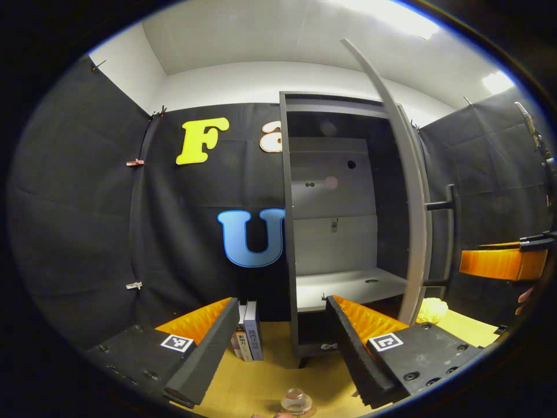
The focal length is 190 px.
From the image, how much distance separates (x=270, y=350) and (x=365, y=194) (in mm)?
820

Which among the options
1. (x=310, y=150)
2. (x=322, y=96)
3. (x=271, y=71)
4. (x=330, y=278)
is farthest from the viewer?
(x=271, y=71)

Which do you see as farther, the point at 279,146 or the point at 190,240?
the point at 279,146

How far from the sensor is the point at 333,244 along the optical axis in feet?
2.225

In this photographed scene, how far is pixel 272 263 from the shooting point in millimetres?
833

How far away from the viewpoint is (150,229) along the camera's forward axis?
0.799m

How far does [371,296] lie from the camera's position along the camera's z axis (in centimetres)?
40.2

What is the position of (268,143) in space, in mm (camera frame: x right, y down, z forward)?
(-55, -402, 939)

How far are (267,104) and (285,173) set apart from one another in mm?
918

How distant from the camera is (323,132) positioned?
65.5 cm

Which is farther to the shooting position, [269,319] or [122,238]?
[269,319]

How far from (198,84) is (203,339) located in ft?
5.220

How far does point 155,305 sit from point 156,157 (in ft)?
3.069

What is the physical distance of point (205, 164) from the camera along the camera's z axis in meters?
0.866

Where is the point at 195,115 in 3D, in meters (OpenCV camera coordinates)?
(-0.504, -0.643, 0.907)

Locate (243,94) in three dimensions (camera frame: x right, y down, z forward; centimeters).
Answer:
(-24.3, -89.2, 103.0)

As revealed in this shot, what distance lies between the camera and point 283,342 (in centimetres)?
58.2

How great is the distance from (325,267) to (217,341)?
2.131 feet

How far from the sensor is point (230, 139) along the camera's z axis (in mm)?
911

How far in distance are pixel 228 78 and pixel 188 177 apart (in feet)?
3.162

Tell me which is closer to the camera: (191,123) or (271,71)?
(191,123)

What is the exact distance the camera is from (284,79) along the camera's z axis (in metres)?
1.070

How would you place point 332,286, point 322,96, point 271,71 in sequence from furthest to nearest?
point 271,71 → point 332,286 → point 322,96
